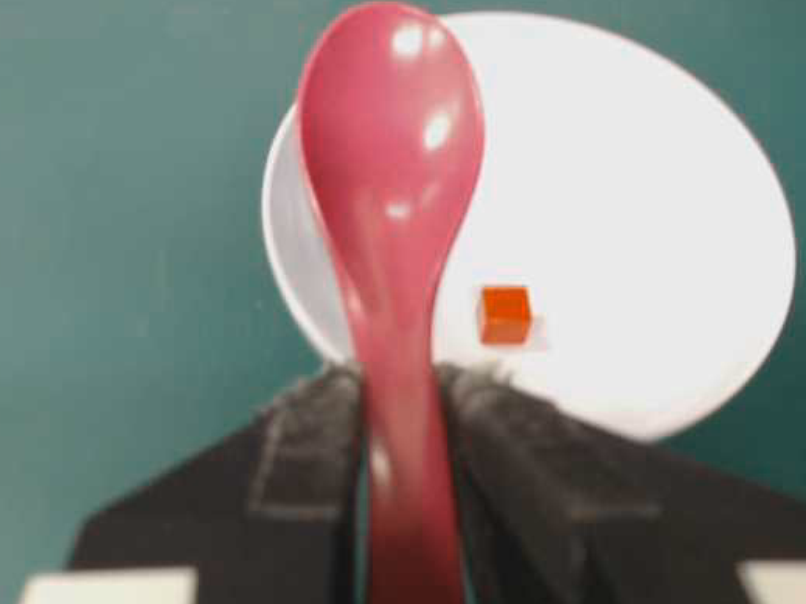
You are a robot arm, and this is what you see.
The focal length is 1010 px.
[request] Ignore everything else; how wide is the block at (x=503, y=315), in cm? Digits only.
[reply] 1.7
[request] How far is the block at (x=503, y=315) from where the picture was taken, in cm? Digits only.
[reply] 32.3
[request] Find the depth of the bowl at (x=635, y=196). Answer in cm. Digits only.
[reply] 34.1
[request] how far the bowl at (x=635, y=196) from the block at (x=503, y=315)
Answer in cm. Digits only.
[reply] 6.6
